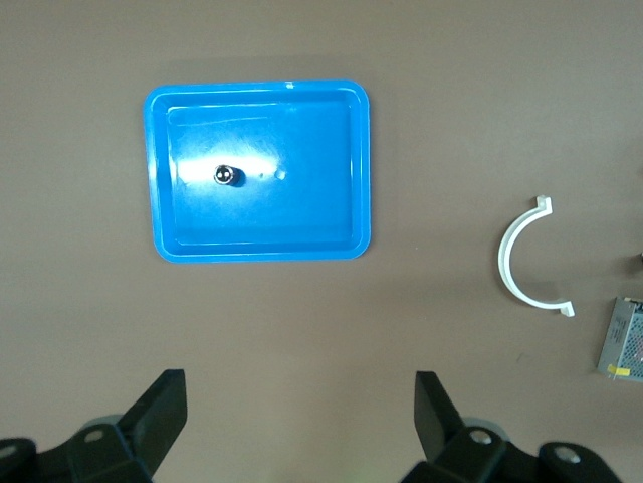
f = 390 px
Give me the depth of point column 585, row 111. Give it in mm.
601 millimeters

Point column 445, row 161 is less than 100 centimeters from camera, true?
yes

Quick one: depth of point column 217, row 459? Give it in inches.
26.7 inches

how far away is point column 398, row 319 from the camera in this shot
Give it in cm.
64.6 centimeters

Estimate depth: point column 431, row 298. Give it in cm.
64.1 centimeters

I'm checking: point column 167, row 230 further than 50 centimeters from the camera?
yes

